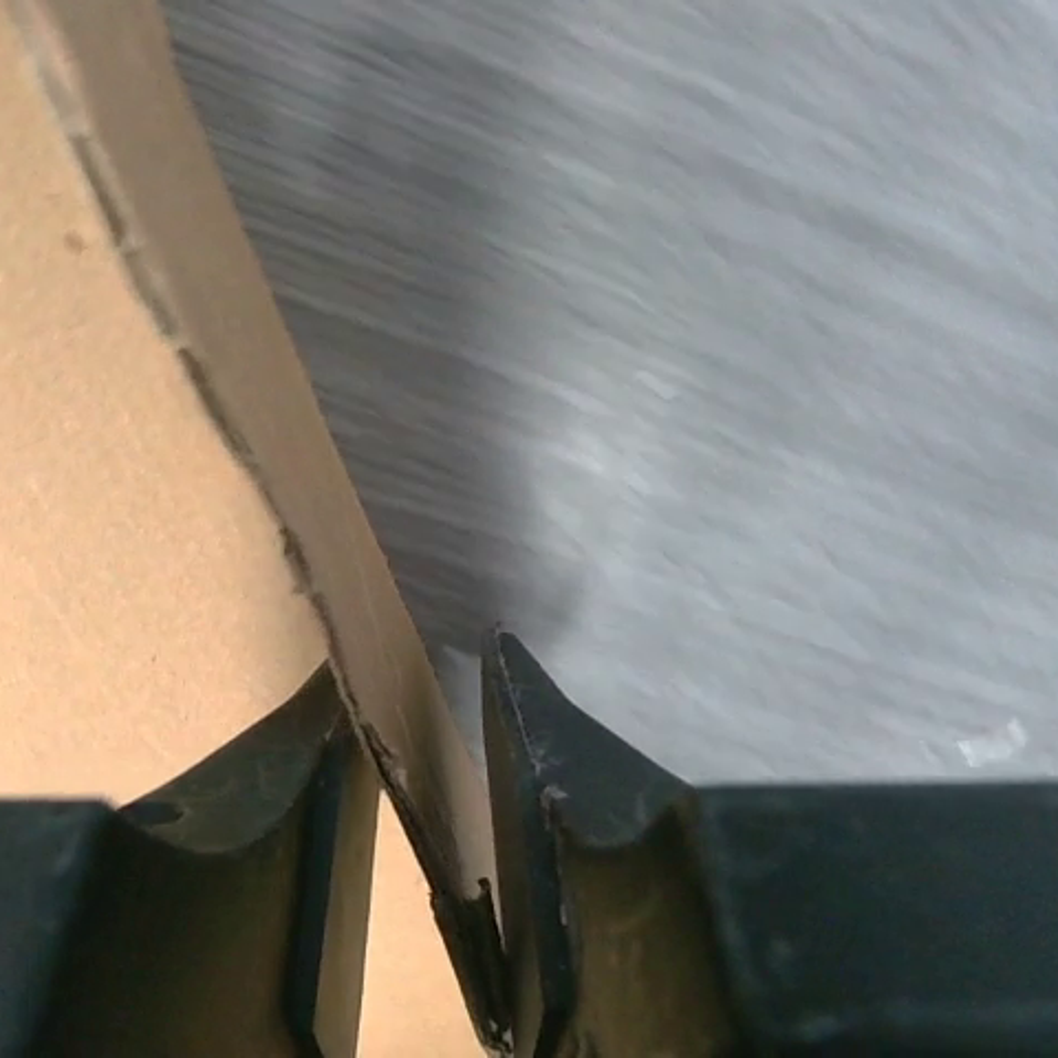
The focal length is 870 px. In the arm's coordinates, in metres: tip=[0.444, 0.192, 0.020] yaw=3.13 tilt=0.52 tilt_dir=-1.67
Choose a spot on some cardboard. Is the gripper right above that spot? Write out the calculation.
Cardboard: pixel (62, 541)
Going straight down, the gripper lands at: (427, 640)
Gap right in the image ≈ -0.059 m
Gap up in the image ≈ 0.019 m
Image right, in the arm's axes = (cos(yaw), sin(yaw)) = (cos(3.13), sin(3.13)) = (-1.000, 0.012)
Image up, in the arm's axes = (-sin(yaw), cos(yaw)) = (-0.012, -1.000)
Move = gap right · image right + gap up · image up = -0.059 · (-1.000, 0.012) + 0.019 · (-0.012, -1.000) = (0.059, -0.020) m
Target = tip + move = (0.444, 0.192) + (0.059, -0.020) = (0.503, 0.172) m
Distance to move = √(0.059² + (-0.020)²) = 0.062 m
Lined up (within 0.02 m)? 0.062 ≥ 0.02, so no
